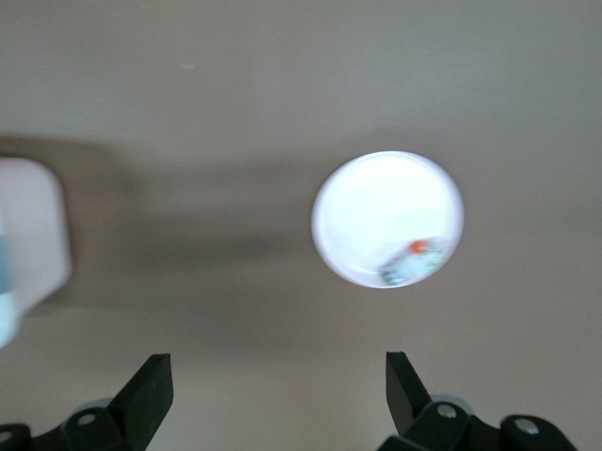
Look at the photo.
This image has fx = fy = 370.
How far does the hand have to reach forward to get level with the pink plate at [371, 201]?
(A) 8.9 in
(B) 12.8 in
B
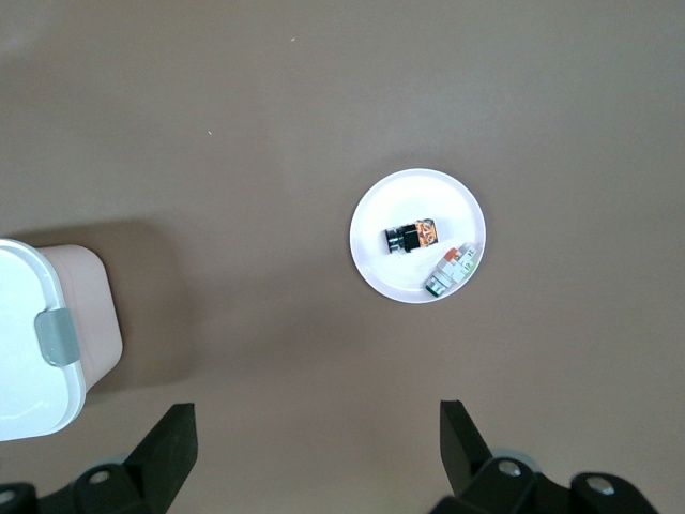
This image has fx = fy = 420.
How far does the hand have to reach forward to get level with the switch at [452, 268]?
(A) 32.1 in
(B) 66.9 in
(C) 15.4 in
C
